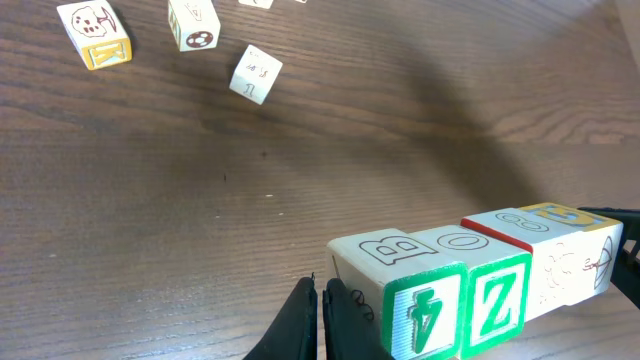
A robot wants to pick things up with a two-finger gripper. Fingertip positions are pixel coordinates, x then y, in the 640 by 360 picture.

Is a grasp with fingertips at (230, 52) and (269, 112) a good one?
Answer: Yes

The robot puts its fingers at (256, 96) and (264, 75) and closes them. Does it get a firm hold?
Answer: No

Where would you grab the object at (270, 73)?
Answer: [[224, 65], [279, 96]]

